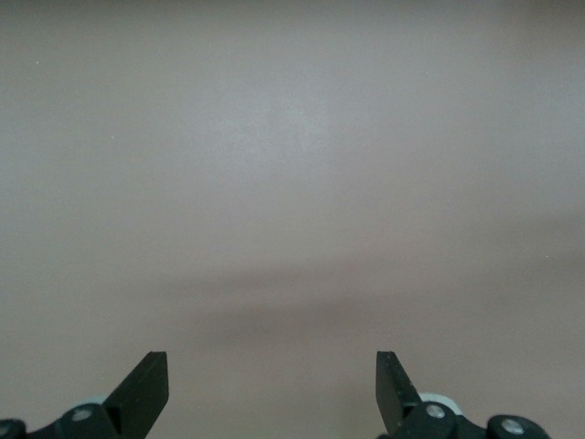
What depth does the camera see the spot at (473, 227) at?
about 26.3 inches
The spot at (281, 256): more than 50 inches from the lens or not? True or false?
false
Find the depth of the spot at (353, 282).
about 26.3 inches
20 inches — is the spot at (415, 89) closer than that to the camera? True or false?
false
